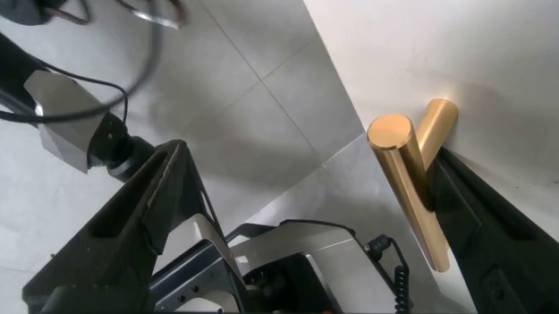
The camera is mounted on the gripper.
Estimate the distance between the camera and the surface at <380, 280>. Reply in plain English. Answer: It's roughly 634mm from the lens.
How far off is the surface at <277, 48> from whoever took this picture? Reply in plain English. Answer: 623mm or so.
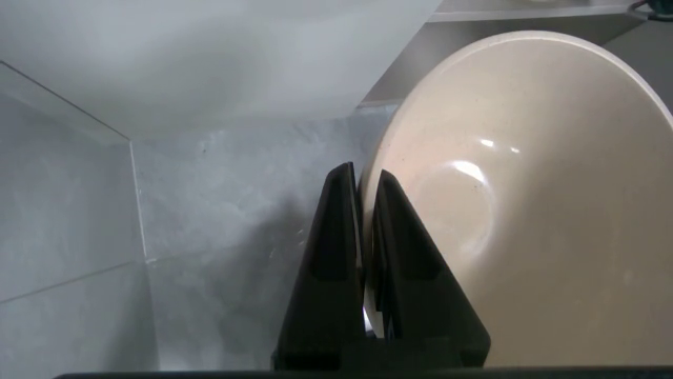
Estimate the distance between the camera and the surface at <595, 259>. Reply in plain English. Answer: It's roughly 150mm from the lens.
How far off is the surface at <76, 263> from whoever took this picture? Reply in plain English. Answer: 432mm or so.
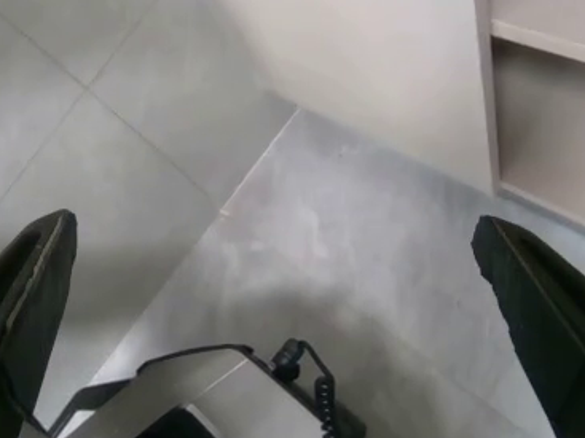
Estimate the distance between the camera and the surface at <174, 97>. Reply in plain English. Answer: It's roughly 799mm from the lens.
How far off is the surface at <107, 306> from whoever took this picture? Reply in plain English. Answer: 909mm or so.
